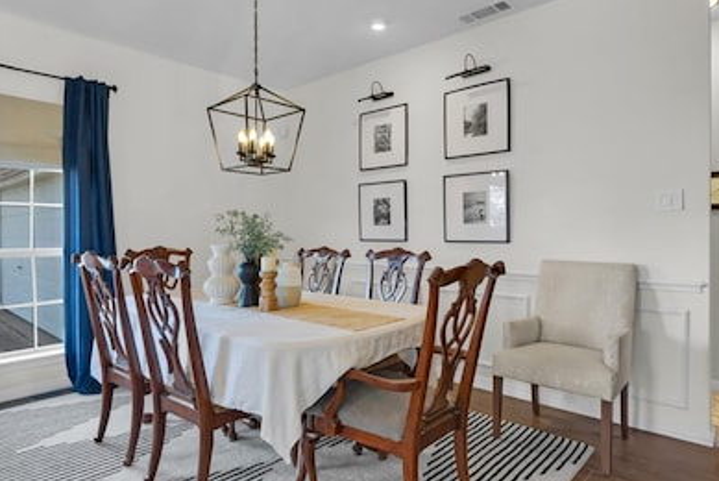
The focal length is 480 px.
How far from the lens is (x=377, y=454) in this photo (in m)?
2.49

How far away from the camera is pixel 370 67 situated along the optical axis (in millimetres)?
4345

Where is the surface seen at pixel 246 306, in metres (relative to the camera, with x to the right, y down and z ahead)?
(-0.60, 0.35, 2.56)

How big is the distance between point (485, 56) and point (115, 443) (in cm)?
352

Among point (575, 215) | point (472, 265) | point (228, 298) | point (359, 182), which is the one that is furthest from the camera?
point (359, 182)

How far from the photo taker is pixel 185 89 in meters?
4.38

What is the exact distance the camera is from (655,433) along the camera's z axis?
2840 mm

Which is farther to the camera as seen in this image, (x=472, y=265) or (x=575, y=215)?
(x=575, y=215)

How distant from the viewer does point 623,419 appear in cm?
275

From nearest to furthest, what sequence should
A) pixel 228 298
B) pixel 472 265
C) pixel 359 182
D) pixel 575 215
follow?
1. pixel 472 265
2. pixel 228 298
3. pixel 575 215
4. pixel 359 182

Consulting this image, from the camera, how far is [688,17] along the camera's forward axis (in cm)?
274

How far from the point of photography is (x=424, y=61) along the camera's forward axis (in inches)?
156

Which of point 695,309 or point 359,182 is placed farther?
point 359,182

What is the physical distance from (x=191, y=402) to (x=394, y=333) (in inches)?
36.2

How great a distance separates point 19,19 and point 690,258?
15.3ft

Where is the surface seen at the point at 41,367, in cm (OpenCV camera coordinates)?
(-236, 94, 352)

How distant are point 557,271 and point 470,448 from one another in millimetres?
1242

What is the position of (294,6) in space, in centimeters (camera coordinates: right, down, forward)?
(-45, -161, 332)

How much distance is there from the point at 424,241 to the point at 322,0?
6.43 ft

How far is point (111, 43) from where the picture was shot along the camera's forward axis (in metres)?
3.88

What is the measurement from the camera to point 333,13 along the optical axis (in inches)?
135

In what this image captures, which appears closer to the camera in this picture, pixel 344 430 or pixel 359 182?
pixel 344 430

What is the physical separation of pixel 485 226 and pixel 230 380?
234 centimetres
